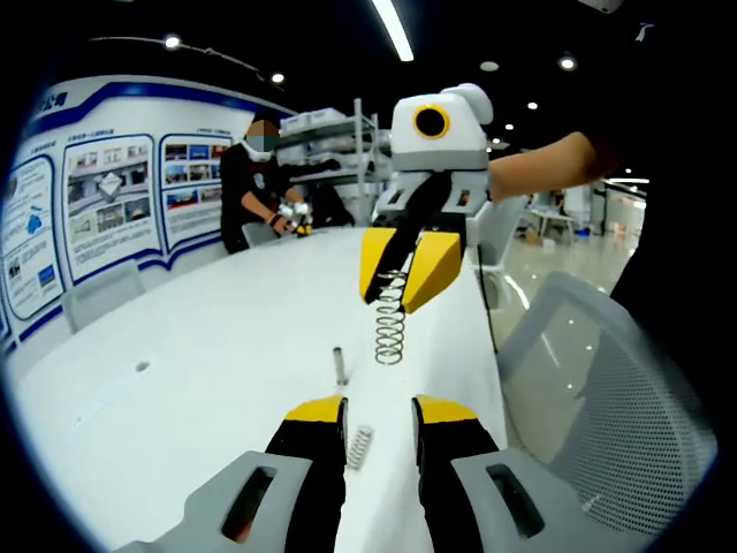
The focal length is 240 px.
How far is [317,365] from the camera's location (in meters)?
0.347

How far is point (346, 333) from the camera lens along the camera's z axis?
432 millimetres

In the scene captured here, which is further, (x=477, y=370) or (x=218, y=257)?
(x=218, y=257)

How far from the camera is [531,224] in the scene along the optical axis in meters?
4.494

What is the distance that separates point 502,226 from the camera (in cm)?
107.2

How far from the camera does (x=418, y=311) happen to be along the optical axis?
501 mm

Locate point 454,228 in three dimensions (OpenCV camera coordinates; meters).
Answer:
(0.044, -0.030, 0.128)

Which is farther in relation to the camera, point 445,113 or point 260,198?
point 260,198

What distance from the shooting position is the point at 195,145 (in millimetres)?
1628

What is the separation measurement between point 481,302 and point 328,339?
0.350 m

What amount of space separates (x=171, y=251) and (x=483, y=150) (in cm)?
243.2

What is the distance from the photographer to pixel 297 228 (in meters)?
1.442

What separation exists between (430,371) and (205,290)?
0.731m

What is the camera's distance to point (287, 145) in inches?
105.07

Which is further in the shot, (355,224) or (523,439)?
(355,224)

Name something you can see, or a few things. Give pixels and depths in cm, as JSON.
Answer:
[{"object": "short metal pin", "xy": [340, 364], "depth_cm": 29.6}]

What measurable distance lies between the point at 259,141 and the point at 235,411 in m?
1.458

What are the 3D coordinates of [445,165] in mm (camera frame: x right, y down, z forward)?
(54, -91, 168)
